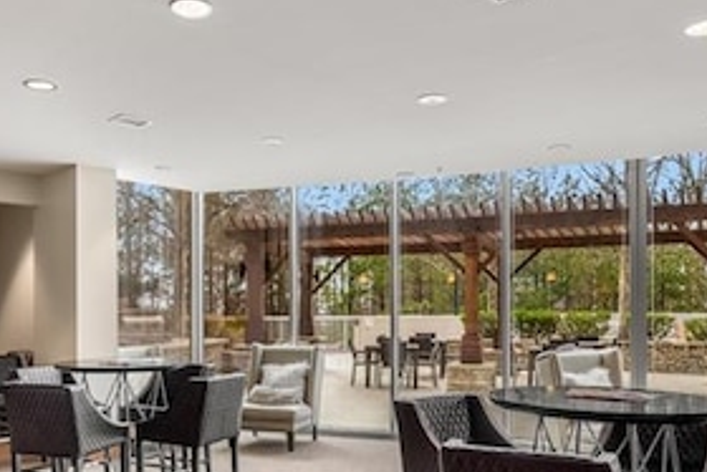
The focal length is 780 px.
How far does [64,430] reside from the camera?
13.3ft

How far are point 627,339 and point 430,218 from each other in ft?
7.03

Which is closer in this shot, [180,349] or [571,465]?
[571,465]

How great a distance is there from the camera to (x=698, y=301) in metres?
6.66

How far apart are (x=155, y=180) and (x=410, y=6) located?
4.77 metres

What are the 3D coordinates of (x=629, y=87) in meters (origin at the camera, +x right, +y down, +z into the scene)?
(1.49, -0.80, 4.39)

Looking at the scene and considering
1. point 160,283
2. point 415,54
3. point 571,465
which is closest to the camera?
point 571,465

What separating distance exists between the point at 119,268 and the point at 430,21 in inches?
193

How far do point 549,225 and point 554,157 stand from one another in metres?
1.06

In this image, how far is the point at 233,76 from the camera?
4105 millimetres

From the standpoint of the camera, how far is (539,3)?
318 centimetres

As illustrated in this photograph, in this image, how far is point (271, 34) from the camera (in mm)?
3456

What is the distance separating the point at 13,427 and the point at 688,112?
173 inches

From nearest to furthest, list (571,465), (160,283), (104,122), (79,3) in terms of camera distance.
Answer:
1. (571,465)
2. (79,3)
3. (104,122)
4. (160,283)

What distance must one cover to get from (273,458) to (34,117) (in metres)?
3.38

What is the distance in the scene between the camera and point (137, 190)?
7.72 metres

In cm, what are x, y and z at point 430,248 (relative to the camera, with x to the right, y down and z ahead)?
(74, 14, 775)

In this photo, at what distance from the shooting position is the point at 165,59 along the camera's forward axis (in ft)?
12.4

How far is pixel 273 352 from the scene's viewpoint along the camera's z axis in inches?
293

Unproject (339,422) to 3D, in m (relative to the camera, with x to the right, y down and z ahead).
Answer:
(-0.15, 1.90, 7.79)

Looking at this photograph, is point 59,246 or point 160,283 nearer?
point 59,246

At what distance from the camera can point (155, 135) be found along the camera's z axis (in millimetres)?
5443

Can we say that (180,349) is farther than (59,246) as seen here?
Yes
